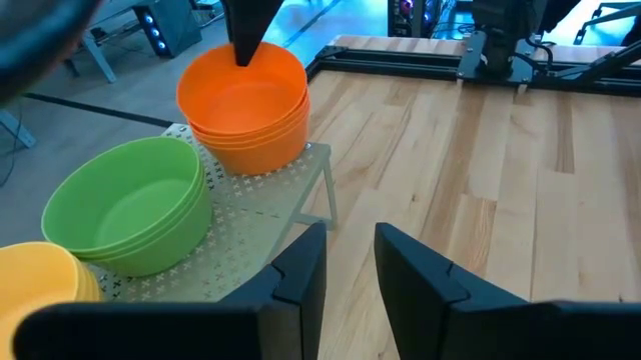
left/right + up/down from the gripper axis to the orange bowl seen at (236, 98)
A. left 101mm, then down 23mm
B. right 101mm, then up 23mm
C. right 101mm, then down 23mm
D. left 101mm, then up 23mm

D

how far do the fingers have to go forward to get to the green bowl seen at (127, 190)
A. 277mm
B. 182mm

B

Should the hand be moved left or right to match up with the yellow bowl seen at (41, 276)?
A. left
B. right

A

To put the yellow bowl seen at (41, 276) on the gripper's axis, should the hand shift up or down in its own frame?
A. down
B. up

A

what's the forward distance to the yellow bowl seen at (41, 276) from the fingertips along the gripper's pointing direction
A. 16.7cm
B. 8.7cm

B

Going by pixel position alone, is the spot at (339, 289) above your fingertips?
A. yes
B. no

B

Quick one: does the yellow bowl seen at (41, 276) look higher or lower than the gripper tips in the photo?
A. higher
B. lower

B

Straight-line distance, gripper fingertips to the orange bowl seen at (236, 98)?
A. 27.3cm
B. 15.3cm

A

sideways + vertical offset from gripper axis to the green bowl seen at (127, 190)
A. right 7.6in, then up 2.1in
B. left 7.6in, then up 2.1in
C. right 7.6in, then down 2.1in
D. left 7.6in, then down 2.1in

D

